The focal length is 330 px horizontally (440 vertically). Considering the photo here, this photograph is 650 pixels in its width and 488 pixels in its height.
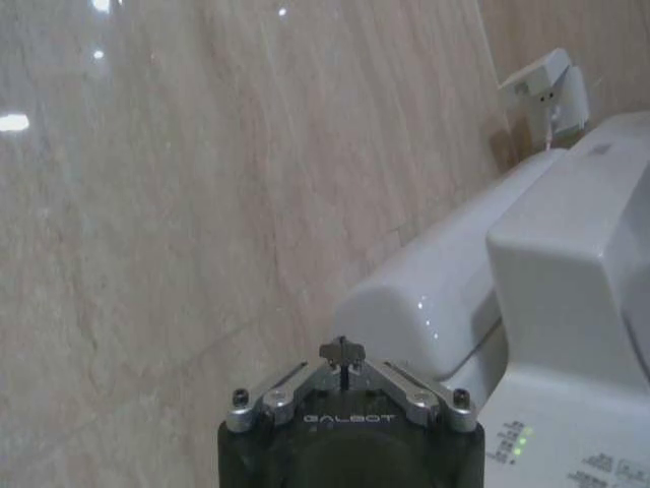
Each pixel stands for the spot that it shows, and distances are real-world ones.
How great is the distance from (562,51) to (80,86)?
76.7cm

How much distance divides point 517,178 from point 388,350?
255 millimetres

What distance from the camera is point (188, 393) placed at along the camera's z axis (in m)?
0.293

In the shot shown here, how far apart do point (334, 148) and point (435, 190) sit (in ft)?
0.693

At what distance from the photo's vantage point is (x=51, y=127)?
0.269 m

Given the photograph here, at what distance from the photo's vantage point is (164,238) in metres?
0.303

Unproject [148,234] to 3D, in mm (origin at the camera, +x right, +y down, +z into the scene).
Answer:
(-163, -12, 296)

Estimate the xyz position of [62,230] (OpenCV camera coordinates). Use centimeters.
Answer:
(-21.5, -1.3, 26.2)

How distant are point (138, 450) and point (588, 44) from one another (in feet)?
2.895

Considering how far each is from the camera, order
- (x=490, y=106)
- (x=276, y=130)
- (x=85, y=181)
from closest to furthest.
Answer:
(x=85, y=181), (x=276, y=130), (x=490, y=106)

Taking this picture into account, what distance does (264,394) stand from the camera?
0.132m

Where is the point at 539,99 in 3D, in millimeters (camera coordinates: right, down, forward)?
(440, -238, 675)

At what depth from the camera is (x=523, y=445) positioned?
18.3 centimetres

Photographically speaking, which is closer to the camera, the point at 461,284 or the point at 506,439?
the point at 506,439

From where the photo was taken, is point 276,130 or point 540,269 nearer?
point 540,269

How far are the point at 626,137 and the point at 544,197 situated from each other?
0.147 meters

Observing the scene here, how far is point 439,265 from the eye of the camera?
27.9cm

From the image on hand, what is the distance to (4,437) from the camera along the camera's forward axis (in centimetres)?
22.6

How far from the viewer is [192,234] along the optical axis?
1.042 ft

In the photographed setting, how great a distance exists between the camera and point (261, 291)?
34.9 cm

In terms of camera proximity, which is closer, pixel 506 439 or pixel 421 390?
pixel 421 390

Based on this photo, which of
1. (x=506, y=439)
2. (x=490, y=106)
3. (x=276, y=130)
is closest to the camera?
(x=506, y=439)

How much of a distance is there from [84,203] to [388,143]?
38.8 centimetres
